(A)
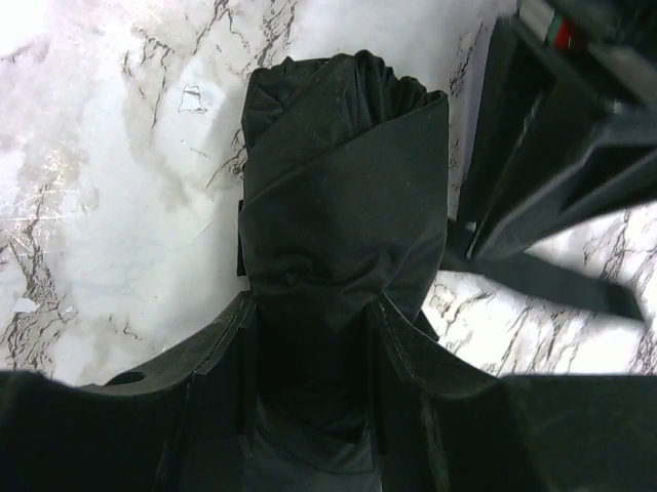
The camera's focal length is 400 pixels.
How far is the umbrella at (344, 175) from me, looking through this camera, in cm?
11.0cm
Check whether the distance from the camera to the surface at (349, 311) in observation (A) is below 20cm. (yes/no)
yes
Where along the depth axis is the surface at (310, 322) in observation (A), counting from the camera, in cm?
11.7cm
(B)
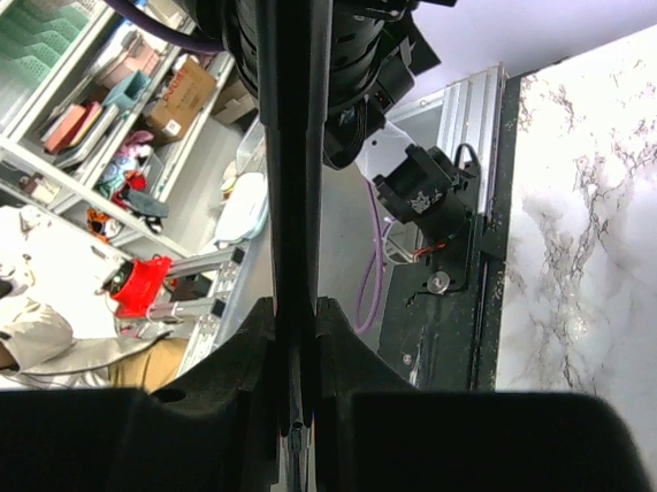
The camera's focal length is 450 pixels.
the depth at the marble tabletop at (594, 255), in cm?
45.9cm
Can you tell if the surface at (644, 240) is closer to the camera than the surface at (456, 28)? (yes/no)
yes
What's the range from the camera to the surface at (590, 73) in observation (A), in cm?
9.7cm
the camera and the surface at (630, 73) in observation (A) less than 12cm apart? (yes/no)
yes
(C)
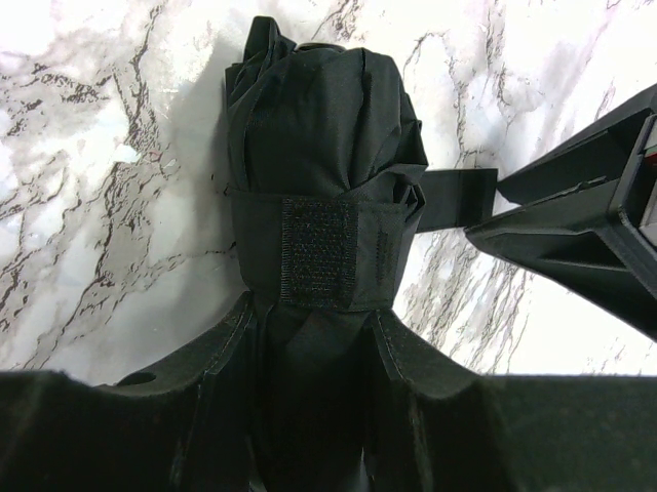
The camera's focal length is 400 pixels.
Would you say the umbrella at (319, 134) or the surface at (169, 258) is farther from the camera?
the surface at (169, 258)
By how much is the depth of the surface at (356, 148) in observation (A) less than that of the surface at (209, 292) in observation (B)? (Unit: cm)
79.7cm
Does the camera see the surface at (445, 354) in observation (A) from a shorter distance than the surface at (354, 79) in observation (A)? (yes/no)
yes
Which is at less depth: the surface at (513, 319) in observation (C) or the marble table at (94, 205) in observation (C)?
the marble table at (94, 205) in observation (C)
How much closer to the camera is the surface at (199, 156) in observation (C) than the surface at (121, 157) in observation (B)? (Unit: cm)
180.0cm
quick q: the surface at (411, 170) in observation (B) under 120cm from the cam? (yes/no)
yes
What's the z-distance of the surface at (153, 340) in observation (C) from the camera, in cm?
14.5cm
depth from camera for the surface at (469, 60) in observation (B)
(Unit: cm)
71.0cm
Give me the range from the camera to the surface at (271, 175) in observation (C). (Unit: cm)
11.2cm
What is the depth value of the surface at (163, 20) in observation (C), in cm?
11.9cm
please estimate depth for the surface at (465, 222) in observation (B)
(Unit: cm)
57.3cm
